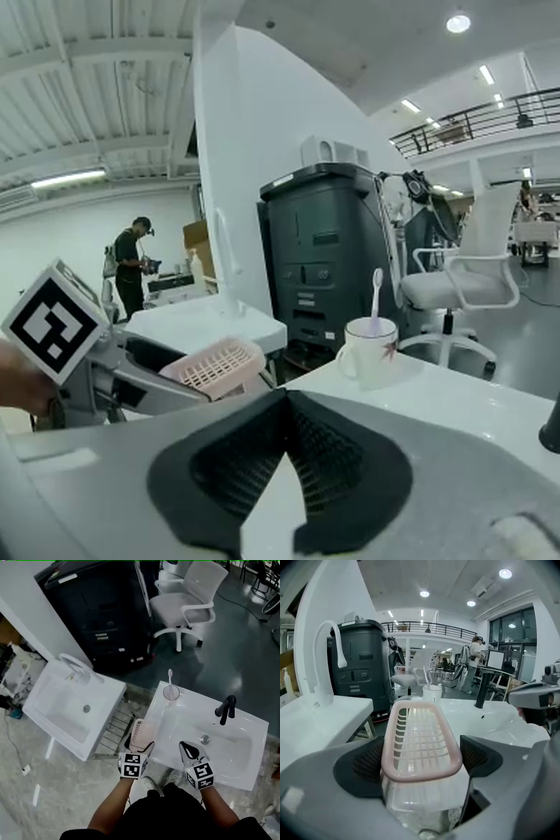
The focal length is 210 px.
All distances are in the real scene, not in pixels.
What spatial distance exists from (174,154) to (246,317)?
129.56 inches

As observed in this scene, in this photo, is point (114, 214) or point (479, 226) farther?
point (114, 214)

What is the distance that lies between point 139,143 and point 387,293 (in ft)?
11.365

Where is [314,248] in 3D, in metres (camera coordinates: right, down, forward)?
(0.157, -0.146, 0.960)

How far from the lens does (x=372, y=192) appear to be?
915 mm

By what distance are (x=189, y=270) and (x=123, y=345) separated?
251.1 cm

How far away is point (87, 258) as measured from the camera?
310.5 centimetres

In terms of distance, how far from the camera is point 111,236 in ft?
10.830

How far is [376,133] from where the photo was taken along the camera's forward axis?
2933 mm

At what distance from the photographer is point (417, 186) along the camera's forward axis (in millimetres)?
1517

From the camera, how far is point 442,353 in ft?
2.782

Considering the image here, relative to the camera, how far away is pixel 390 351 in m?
0.268

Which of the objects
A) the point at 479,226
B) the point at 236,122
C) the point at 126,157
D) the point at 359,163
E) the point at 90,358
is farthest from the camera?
the point at 126,157

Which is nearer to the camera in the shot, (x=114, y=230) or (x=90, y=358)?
(x=90, y=358)

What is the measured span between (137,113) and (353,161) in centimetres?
268.7

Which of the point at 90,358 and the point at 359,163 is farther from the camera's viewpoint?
the point at 359,163

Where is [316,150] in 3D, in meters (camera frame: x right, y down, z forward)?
(0.384, -1.400, 2.128)

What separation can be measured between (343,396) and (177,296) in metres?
1.212

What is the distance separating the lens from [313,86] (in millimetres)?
2285

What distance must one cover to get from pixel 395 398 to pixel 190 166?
4271 mm

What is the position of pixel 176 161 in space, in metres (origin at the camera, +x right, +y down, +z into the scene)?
(-1.640, -1.888, 3.020)

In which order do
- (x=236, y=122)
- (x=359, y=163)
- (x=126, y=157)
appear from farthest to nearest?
(x=126, y=157)
(x=359, y=163)
(x=236, y=122)

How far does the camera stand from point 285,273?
44.34 inches
